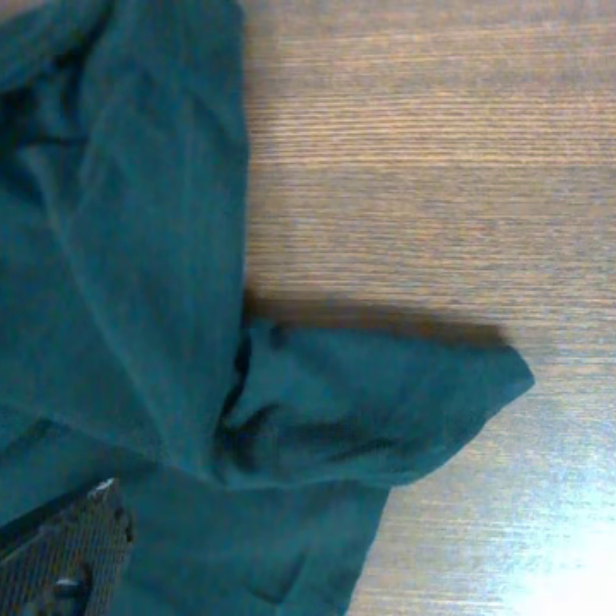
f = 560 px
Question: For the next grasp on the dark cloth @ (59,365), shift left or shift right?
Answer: left

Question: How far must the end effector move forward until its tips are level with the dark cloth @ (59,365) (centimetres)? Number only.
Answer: 16.0

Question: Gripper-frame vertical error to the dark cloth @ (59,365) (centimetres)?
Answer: down by 6.7

